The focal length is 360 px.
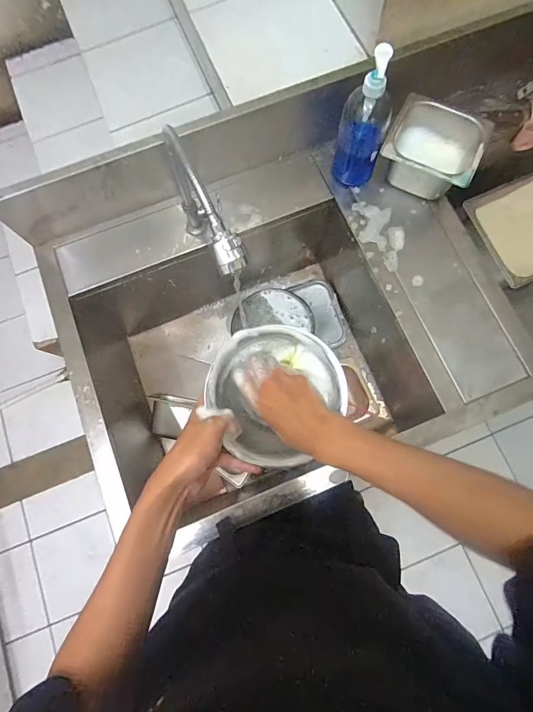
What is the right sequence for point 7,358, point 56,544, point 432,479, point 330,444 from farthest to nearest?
point 7,358, point 56,544, point 330,444, point 432,479

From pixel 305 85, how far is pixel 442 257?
0.435 metres

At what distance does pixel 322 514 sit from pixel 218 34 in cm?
100.4

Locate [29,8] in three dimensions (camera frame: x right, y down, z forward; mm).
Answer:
(-837, -1222, 1271)

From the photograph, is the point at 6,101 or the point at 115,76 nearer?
the point at 115,76

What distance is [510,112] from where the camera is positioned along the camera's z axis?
2.775ft

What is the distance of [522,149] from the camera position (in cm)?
91.4

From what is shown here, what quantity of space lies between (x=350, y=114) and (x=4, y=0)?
1411 mm

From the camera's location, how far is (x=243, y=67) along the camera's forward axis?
0.808 m

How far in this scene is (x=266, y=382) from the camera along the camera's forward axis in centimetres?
44.6

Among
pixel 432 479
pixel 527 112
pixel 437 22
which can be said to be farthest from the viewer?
pixel 527 112

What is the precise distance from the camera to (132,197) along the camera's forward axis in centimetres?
74.9

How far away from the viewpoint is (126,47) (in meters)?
1.027

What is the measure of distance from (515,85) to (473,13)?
0.289 metres

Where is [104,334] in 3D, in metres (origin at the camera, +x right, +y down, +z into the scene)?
(-0.399, -0.054, 0.891)

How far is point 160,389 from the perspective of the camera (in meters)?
1.076

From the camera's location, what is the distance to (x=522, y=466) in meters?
1.670

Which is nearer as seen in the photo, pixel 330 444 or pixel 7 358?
pixel 330 444

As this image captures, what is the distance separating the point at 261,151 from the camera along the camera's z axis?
0.810 m

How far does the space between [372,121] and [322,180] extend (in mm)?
163

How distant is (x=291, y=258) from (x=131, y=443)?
0.663 meters

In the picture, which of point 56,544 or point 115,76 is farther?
point 56,544

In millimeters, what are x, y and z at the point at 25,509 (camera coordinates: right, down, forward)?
(-979, 624, 1466)
